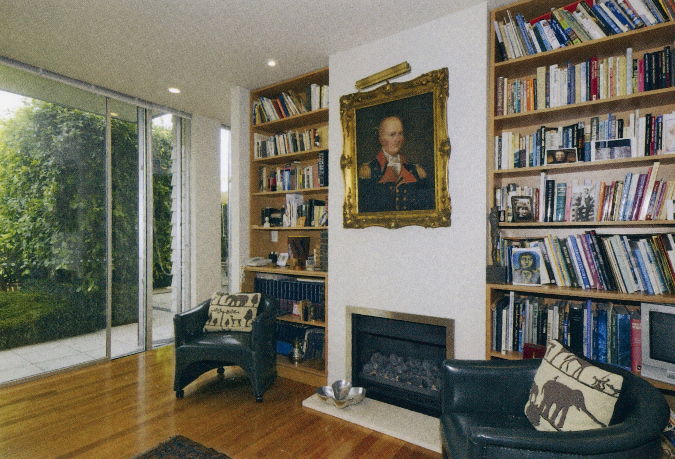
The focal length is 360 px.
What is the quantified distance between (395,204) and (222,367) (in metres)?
2.20

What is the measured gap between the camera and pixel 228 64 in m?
3.25

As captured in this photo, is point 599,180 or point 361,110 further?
point 361,110

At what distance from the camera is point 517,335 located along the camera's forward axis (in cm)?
227

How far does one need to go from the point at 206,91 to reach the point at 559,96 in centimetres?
329

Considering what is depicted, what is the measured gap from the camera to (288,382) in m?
3.23

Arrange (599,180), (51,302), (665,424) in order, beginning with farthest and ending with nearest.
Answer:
(51,302) → (599,180) → (665,424)

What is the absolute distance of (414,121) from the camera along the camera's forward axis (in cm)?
265

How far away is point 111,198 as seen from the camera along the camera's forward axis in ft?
12.8

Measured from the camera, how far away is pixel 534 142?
2.30m

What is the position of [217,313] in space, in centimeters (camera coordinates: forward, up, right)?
(312, -72, -103)

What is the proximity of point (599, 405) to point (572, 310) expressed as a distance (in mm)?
833

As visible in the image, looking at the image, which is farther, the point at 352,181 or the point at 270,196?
the point at 270,196

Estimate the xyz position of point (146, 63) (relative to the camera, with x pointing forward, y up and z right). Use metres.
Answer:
(3.24, 1.48, -1.70)

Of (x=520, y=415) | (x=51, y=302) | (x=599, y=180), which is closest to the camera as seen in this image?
(x=520, y=415)

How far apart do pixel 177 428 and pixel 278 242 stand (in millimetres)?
1992

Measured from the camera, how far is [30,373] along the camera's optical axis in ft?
10.8

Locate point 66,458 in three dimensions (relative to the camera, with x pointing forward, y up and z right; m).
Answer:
(2.11, -1.32, -1.57)

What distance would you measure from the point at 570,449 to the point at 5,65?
4642 mm

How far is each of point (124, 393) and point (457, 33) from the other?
12.3ft

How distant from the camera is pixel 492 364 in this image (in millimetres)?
1801

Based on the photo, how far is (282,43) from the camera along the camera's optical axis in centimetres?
288

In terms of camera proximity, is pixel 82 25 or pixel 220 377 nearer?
pixel 82 25
